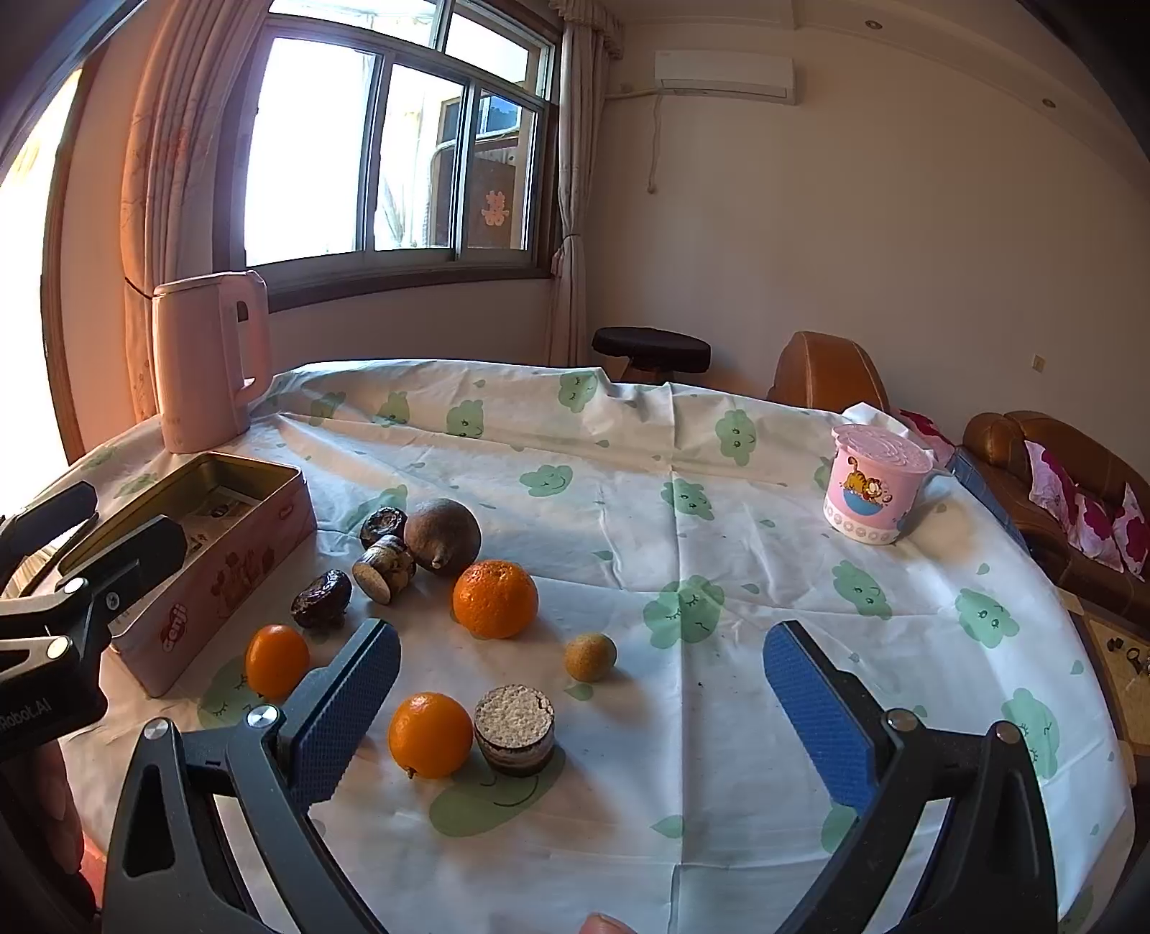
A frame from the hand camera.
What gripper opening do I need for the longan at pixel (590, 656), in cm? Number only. 2.6
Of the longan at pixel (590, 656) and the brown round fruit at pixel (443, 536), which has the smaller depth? longan
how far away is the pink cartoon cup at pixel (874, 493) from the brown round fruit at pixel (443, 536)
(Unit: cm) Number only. 33.9
